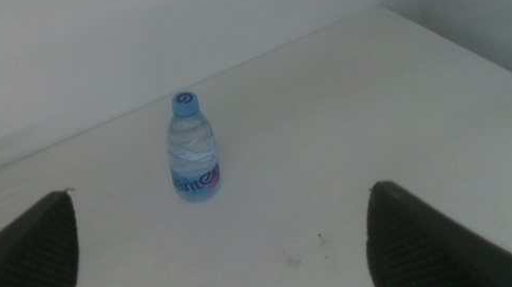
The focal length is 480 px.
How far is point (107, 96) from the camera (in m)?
0.77
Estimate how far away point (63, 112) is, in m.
0.74
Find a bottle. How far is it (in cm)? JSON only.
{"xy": [191, 140], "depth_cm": 56.7}
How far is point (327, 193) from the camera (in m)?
0.62
